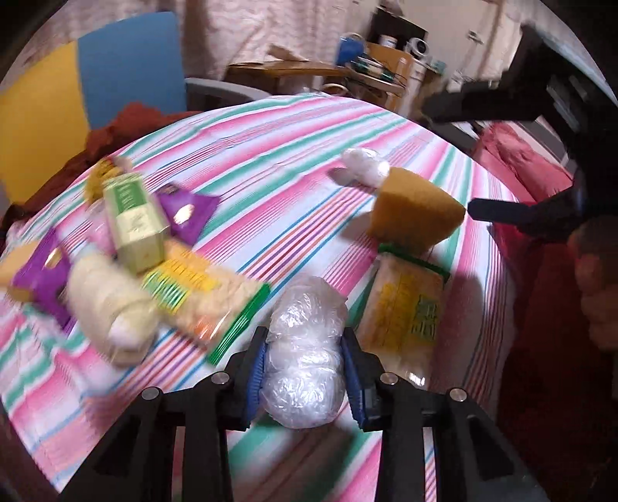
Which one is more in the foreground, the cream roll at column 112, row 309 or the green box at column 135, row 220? cream roll
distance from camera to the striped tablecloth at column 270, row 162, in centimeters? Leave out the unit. 24.8
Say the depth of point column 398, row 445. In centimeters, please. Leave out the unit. 4.5
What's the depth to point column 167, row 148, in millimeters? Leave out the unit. 249
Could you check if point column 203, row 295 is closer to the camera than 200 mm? Yes
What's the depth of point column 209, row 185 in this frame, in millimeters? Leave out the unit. 215
